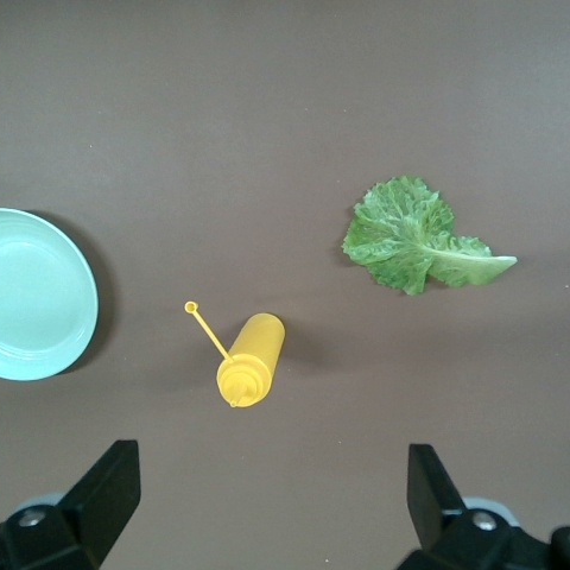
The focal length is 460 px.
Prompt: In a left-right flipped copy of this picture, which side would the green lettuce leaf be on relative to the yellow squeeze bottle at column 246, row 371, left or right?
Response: left

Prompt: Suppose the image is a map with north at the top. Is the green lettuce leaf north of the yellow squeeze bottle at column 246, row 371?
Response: yes

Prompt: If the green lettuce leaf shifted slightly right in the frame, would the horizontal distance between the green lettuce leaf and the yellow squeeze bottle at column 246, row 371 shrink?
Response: no

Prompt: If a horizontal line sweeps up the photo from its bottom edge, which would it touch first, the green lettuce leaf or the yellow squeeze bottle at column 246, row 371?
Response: the yellow squeeze bottle

